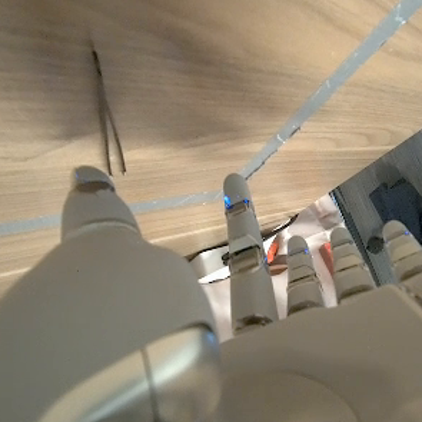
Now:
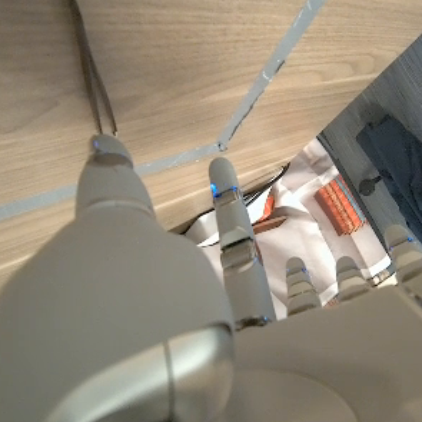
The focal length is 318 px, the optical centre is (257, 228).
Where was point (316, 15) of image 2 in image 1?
[335, 92]
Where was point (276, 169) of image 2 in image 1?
[284, 218]
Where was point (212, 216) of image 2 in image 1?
[216, 251]
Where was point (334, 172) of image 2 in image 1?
[341, 229]
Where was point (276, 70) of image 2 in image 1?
[291, 134]
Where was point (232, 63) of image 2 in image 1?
[248, 124]
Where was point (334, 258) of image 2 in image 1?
hidden
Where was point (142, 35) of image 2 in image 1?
[161, 93]
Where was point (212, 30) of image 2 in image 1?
[230, 96]
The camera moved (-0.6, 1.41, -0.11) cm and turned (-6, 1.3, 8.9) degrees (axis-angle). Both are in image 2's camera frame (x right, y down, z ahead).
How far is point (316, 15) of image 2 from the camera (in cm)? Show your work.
Same point in image 1: (335, 92)
Lens distortion: small, but non-square pixels can throw off triangulation
Depth by eye ≈ 20.2 cm
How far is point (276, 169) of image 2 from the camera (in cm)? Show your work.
Same point in image 1: (284, 218)
Lens distortion: small, but non-square pixels can throw off triangulation
Depth by eye ≈ 52.0 cm
